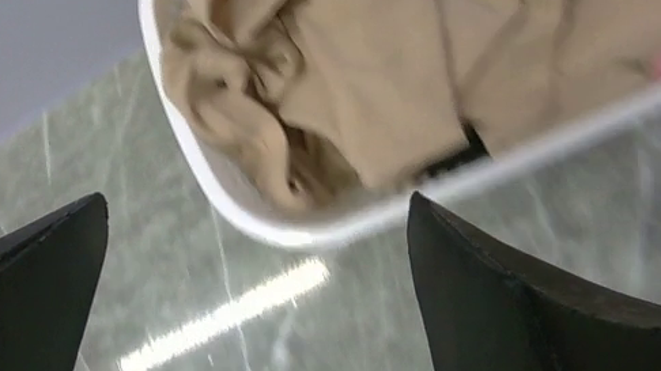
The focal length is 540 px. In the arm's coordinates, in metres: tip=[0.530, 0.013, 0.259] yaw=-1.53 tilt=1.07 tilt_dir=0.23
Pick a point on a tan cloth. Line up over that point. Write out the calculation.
Tan cloth: pixel (366, 16)
Where the gripper would land: (357, 219)
Error right in the image ≈ 0.009 m
Error up in the image ≈ 0.110 m
Image right, in the arm's axes = (cos(yaw), sin(yaw)) = (cos(-1.53), sin(-1.53)) = (0.041, -0.999)
Image up, in the arm's axes = (-sin(yaw), cos(yaw)) = (0.999, 0.041)
Move = error right · image right + error up · image up = 0.009 · (0.041, -0.999) + 0.110 · (0.999, 0.041) = (0.110, -0.004) m
New position = tip + move = (0.530, 0.013) + (0.110, -0.004) = (0.640, 0.009) m
Distance to move = √(0.110² + (-0.004)²) = 0.110 m
Lined up before moving (within 0.02 m)? 0.110 ≥ 0.02, so no
